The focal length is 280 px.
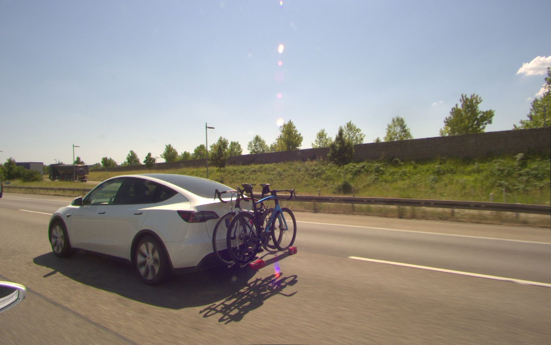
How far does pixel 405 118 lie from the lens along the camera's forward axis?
5291cm

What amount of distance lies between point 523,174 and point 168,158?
64037mm

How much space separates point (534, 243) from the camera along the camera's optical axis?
6.98m

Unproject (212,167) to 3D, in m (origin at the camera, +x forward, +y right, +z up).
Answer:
(48.71, -10.91, 1.70)

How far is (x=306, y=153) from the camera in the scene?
3761cm

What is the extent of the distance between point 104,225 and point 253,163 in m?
39.2

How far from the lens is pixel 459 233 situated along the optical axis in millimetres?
8331

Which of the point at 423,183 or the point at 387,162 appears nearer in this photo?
the point at 423,183

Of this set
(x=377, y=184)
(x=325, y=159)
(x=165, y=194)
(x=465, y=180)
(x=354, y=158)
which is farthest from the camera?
(x=325, y=159)

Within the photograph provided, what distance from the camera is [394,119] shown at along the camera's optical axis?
54153 mm

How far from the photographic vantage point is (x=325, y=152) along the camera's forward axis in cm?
3558

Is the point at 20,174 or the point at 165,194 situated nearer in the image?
the point at 165,194

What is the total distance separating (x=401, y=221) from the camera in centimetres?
1071

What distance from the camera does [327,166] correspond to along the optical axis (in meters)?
34.0

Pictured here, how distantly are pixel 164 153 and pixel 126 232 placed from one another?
66.4 metres

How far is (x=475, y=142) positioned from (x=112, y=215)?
29.2 meters

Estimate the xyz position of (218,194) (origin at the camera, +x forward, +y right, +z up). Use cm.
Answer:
(389, -79, -22)

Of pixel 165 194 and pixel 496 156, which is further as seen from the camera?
pixel 496 156

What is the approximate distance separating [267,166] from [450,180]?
2289 centimetres

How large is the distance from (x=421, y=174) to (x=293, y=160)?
17.2 meters

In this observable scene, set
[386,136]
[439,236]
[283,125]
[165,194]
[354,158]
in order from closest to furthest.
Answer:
[165,194]
[439,236]
[354,158]
[283,125]
[386,136]

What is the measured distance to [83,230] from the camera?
5101 millimetres

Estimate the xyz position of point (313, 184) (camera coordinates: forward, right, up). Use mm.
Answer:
(32087, 4266, -716)
